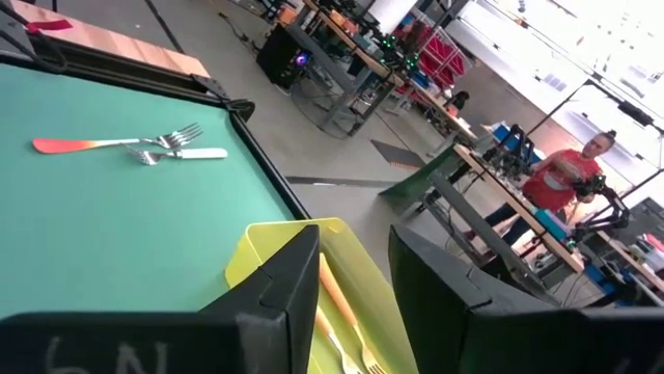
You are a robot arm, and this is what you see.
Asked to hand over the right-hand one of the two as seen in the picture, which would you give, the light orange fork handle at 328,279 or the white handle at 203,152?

the light orange fork handle

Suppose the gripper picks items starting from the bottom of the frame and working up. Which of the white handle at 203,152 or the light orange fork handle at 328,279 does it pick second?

the white handle

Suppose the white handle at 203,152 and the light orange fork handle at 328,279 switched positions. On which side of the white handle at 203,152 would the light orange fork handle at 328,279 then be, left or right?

left

